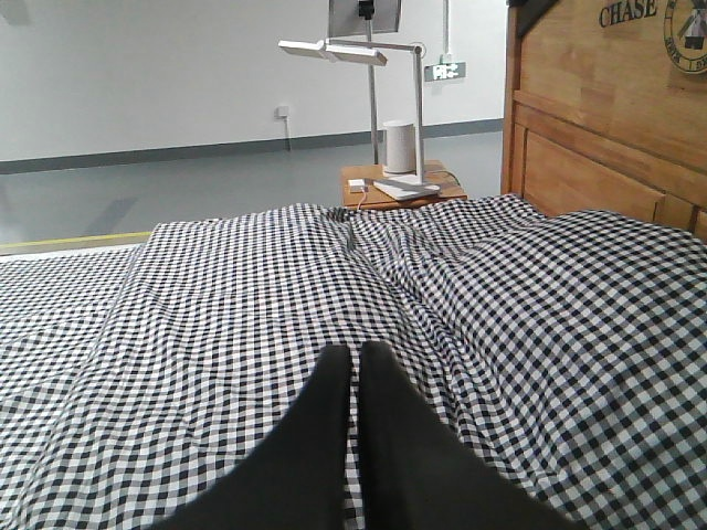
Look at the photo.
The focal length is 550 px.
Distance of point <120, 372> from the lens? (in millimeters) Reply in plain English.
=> The estimated depth of point <120, 372> from the camera is 815 mm.
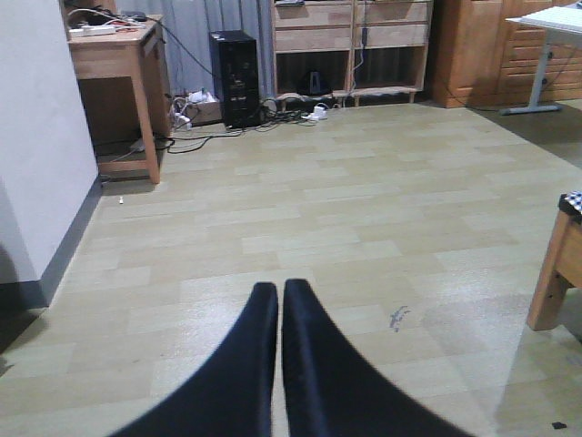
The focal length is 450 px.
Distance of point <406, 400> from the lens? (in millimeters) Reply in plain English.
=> The estimated depth of point <406, 400> from the camera is 67 mm.
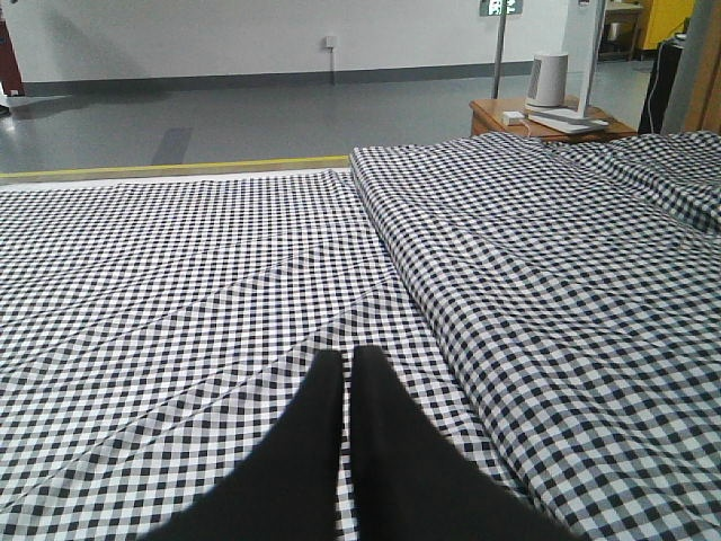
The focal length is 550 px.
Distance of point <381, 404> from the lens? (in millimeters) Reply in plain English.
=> The estimated depth of point <381, 404> from the camera is 91 mm.
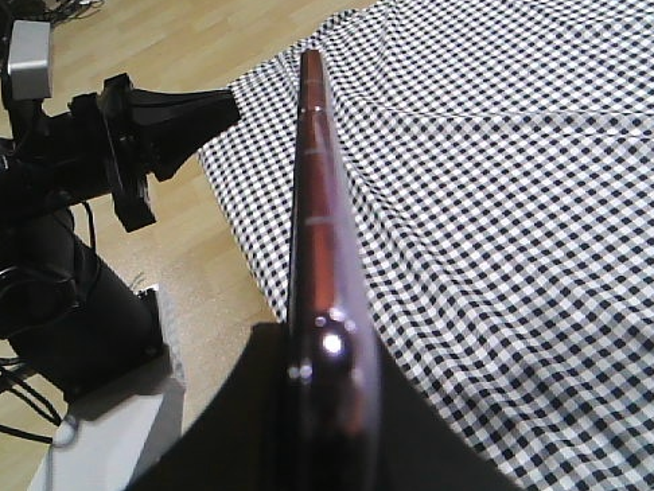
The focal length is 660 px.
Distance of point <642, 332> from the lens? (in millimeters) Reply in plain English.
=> The estimated depth of point <642, 332> from the camera is 722 mm.
